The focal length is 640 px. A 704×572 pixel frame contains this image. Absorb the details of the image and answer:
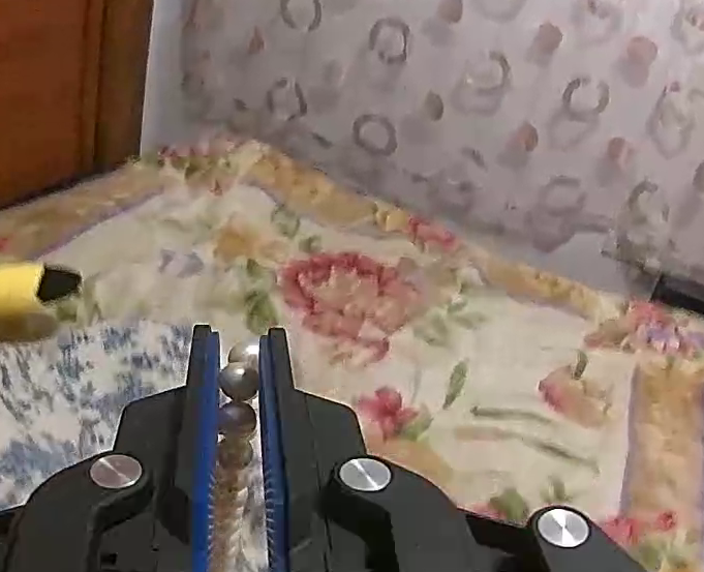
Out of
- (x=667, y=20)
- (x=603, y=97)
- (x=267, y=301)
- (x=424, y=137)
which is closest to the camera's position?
(x=267, y=301)

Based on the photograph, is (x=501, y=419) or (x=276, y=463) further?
(x=501, y=419)

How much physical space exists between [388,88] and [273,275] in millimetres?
1098

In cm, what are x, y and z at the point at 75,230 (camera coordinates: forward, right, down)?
(102.1, -47.2, -8.9)

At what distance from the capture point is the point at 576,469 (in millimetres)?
879

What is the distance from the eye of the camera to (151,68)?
2.17m

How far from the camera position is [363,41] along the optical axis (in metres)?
1.96

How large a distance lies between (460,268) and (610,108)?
90.8 centimetres

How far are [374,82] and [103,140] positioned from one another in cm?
97.1

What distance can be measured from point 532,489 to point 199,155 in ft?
3.23

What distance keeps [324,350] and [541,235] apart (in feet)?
4.20

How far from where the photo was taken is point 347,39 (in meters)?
1.97

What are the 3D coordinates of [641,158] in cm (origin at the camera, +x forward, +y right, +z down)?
(182.6, 91.9, -35.9)

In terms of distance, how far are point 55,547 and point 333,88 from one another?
2.11 m

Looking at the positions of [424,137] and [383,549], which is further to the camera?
[424,137]

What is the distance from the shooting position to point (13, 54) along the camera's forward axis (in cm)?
98.5

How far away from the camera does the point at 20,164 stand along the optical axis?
3.668 ft

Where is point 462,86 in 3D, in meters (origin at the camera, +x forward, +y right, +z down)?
(1.926, 0.362, -0.613)

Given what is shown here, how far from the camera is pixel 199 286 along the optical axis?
3.455 ft

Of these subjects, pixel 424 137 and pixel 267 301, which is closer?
pixel 267 301

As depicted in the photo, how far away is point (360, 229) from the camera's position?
53.18 inches

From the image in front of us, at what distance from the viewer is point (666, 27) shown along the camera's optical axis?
1630mm

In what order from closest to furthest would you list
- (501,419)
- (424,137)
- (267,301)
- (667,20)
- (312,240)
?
(501,419) → (267,301) → (312,240) → (667,20) → (424,137)
